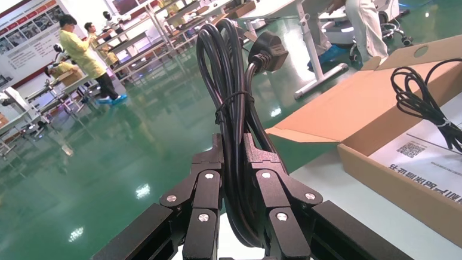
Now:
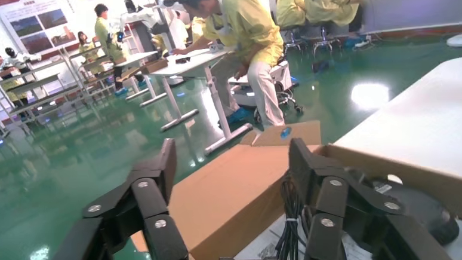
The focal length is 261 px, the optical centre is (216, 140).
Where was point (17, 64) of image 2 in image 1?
[112, 26]
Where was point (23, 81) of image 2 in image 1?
[119, 41]
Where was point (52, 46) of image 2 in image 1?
[137, 5]
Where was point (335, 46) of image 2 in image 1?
out of view
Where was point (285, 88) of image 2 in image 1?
[390, 18]
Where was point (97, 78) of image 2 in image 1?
[180, 30]
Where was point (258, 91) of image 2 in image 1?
[358, 24]
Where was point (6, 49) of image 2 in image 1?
[104, 13]
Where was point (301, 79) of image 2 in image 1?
[413, 5]
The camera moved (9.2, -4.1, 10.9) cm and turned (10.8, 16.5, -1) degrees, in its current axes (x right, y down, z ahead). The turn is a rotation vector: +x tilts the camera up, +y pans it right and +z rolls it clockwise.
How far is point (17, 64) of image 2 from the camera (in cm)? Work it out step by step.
Same point in image 1: (112, 26)
Lens distortion: small
With the camera's turn undone = (112, 26) rotated by (-10.8, -16.5, 1) degrees = (24, 64)
Disparity in x = 24 − 17 = 7 px, too small to triangulate
Depth by eye ≈ 485.9 cm
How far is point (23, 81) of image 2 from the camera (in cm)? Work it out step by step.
Same point in image 1: (119, 41)
Lens distortion: small
With the camera's turn undone = (119, 41) rotated by (-10.8, -16.5, 1) degrees = (31, 81)
Disparity in x = 31 − 23 = 8 px, too small to triangulate
Depth by eye ≈ 491.5 cm
